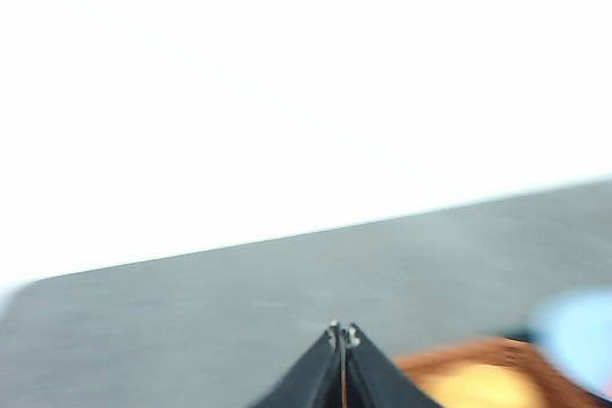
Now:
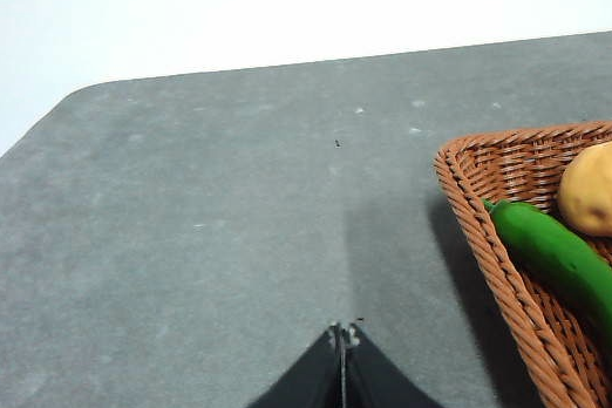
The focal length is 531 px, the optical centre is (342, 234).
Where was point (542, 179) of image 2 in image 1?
hidden
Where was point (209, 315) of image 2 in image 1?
out of view
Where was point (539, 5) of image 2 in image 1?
[394, 186]
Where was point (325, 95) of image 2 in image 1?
[227, 286]
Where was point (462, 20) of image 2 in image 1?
[336, 202]
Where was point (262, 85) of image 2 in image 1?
[169, 276]
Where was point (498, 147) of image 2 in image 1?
hidden
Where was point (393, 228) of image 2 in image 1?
out of view
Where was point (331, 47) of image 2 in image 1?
[228, 232]
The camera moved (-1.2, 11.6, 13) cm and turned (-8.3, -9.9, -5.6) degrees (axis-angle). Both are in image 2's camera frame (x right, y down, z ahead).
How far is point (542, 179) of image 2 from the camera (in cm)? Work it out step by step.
Match in image 1: hidden, so can't triangulate
Estimated depth ≈ 35.4 cm
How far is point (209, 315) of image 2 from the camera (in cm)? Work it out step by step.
Match in image 1: out of view, so can't triangulate
Estimated depth ≈ 31.6 cm
